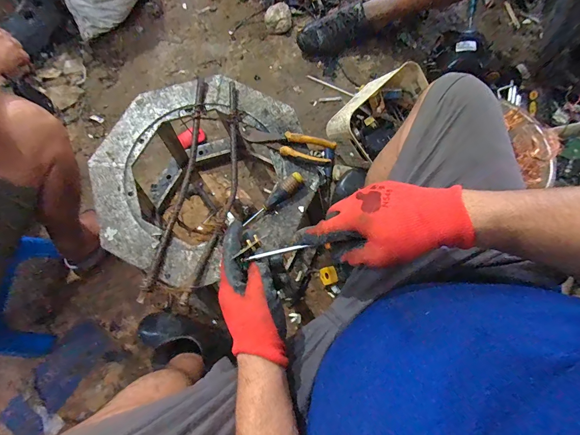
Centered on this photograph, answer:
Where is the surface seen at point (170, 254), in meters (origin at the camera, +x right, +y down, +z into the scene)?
(-0.203, 0.063, 0.526)

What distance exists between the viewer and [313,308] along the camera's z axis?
0.83 meters

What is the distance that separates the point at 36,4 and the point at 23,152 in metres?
0.88

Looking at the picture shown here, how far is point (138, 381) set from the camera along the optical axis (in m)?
0.49

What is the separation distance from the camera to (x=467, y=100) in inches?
17.25

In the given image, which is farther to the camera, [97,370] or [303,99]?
[303,99]

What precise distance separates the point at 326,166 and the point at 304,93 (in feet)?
0.93

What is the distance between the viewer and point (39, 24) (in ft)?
3.45

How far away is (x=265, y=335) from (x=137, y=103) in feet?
1.68

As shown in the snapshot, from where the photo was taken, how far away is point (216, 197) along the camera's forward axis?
91.7 cm

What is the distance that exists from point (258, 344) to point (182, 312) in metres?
0.55

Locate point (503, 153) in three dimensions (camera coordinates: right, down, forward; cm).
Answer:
(29.8, -9.0, 43.3)

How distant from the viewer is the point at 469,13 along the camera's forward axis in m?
1.09

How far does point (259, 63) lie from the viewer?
1039 mm

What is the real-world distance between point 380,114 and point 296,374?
29.90 inches

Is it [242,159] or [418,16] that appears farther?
[418,16]

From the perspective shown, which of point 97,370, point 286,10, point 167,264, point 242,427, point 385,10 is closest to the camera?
point 242,427

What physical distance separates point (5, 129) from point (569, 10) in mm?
1450

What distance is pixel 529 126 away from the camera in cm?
72.3

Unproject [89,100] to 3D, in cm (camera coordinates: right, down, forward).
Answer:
(-67.2, -39.3, 104.0)

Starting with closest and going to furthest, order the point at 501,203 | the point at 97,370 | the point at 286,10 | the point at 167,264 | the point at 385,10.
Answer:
the point at 501,203, the point at 167,264, the point at 97,370, the point at 385,10, the point at 286,10

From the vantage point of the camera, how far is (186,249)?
1.731ft
